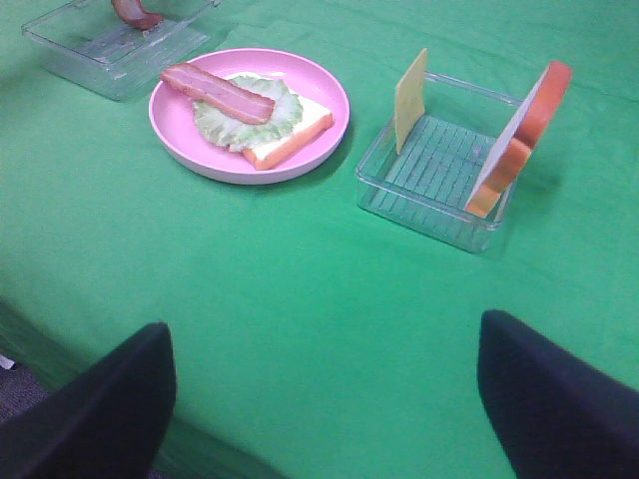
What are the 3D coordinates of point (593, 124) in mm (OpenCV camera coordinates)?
(320, -113, 588)

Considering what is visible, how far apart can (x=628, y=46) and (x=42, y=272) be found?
784mm

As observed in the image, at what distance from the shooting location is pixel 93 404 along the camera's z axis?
0.08 metres

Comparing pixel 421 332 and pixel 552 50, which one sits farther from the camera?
pixel 552 50

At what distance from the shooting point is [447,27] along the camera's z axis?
2.334 ft

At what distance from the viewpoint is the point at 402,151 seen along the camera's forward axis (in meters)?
0.53

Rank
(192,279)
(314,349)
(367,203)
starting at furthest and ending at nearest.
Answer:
(367,203), (192,279), (314,349)

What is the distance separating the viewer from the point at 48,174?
0.48 meters

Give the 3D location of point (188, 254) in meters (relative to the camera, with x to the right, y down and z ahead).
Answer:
(-0.112, 0.029, 0.426)

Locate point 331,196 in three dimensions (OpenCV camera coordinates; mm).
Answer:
(12, -24, 483)

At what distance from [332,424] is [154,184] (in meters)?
0.28

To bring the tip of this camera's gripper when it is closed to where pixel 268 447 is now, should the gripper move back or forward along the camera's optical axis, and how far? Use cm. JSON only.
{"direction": "forward", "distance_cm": 21.3}

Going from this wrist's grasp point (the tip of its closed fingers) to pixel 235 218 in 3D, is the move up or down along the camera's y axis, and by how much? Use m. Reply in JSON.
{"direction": "up", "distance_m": 0.034}

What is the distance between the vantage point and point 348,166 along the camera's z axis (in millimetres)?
512

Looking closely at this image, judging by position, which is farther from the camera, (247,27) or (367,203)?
(247,27)

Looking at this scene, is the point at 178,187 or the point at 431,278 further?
the point at 178,187

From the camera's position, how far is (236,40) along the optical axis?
25.61 inches

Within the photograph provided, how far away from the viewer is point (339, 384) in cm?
36.1

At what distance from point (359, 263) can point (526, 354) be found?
33.6 cm

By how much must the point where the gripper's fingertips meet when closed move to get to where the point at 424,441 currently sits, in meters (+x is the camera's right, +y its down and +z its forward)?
(0.071, 0.118, 0.219)

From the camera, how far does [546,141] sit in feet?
1.84

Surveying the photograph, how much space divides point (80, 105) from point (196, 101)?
13.0 cm

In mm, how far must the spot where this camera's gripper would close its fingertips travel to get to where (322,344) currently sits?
267

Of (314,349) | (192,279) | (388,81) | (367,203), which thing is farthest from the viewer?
(388,81)

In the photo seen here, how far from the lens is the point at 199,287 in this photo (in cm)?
40.6

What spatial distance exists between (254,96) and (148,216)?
0.17m

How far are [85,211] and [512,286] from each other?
1.249 ft
